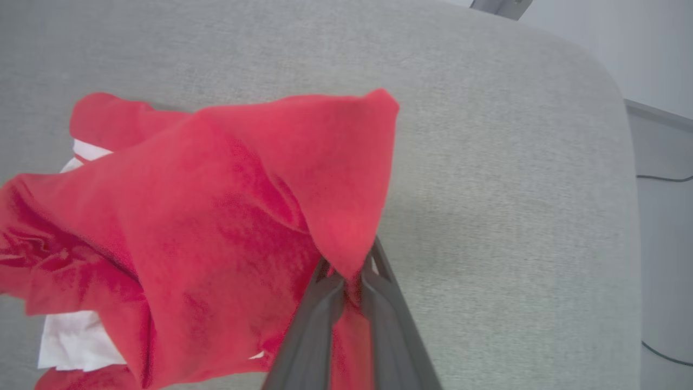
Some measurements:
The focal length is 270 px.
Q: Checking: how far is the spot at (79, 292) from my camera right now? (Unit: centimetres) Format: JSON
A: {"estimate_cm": 14.0}
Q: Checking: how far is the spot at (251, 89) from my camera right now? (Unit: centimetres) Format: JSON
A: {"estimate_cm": 21.4}
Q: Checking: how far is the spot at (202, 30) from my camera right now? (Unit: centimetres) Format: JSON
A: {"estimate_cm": 22.6}
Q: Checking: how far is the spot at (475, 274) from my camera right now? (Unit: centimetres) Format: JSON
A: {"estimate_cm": 20.3}
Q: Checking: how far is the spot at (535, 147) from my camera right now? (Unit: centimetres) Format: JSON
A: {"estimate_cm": 24.1}
